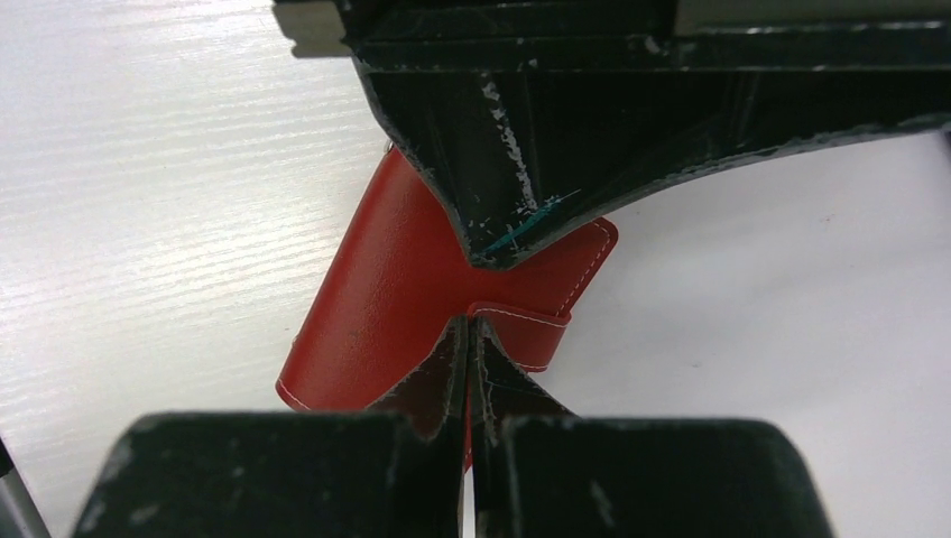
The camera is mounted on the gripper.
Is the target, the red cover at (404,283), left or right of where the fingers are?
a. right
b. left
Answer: b.
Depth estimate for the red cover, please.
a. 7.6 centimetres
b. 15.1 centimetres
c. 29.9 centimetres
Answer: b.
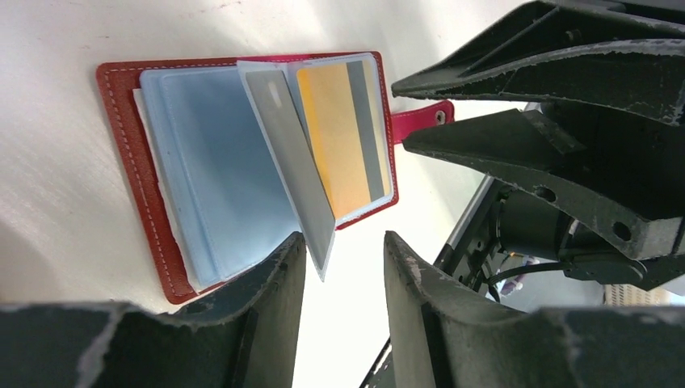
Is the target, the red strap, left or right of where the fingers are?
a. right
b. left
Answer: a.
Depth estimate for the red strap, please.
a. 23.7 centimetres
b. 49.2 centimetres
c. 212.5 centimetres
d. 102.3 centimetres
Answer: a.
